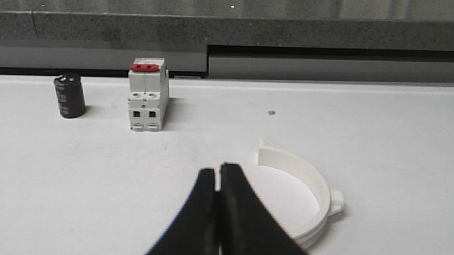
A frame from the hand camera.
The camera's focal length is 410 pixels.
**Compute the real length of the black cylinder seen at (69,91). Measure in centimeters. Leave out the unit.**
5.2

